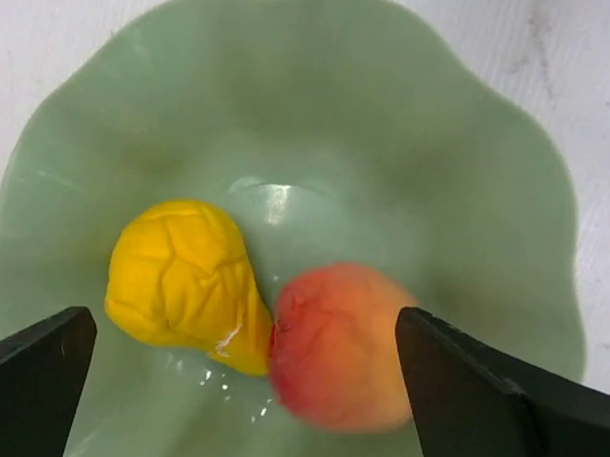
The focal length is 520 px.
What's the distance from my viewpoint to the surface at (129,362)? It's 0.234 m away.
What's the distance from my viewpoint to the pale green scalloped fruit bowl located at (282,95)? It's 0.217 m away.
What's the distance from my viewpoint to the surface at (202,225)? It's 0.207 m away.
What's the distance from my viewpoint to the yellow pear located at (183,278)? It's 0.195 m away.
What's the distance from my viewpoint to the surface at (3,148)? It's 0.266 m away.
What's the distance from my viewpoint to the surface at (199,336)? It's 0.204 m away.
